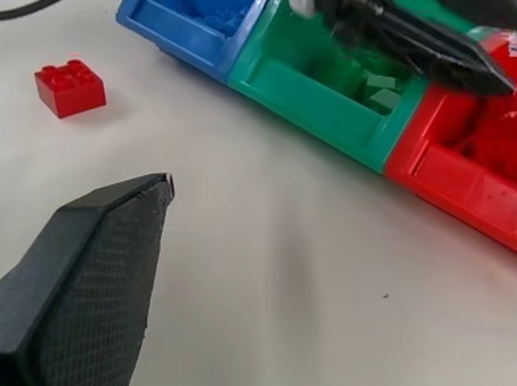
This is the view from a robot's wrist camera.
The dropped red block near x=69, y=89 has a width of 1.6 inches.
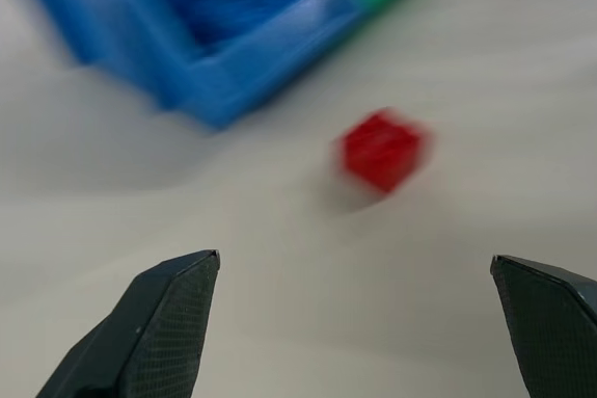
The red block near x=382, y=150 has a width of 1.5 inches.
